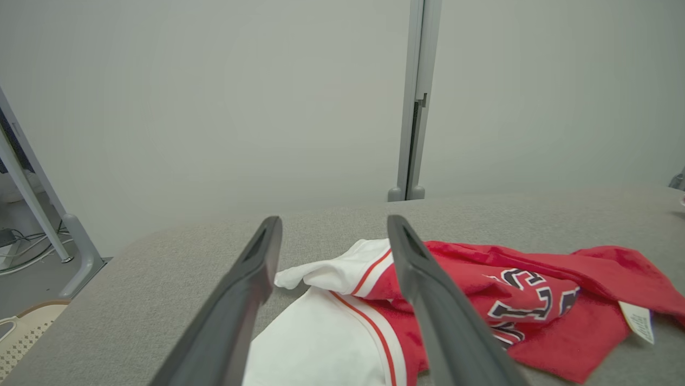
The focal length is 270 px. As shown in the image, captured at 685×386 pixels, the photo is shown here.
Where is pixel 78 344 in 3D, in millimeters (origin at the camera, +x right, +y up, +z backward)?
(-266, -153, -246)

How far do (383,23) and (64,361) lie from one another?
2.536 ft

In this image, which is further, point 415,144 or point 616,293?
point 415,144

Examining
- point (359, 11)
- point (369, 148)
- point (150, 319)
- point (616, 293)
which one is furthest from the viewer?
point (369, 148)

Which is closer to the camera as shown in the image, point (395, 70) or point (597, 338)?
point (597, 338)

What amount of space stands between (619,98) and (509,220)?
0.732 m

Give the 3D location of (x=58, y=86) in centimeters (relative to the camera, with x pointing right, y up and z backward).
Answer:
(-68.3, 25.7, -60.6)

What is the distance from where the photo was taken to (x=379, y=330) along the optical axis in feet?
0.664

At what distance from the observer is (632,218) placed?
1.296 ft

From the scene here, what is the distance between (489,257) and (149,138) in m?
0.803

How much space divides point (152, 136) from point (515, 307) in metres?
0.828

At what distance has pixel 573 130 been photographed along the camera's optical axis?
0.772 meters

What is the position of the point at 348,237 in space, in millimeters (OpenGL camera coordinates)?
(10, -63, -371)

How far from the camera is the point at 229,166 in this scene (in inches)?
29.04

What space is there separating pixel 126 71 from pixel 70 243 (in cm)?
68.5

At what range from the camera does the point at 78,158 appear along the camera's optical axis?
685 millimetres

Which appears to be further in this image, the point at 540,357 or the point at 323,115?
the point at 323,115

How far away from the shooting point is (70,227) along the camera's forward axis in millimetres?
748

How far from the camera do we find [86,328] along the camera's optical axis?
0.264 m

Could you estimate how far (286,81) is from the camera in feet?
2.159

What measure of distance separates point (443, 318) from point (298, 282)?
0.235 metres

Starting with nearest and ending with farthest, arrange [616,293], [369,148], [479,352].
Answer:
[479,352], [616,293], [369,148]

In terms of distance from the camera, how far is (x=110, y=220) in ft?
2.538
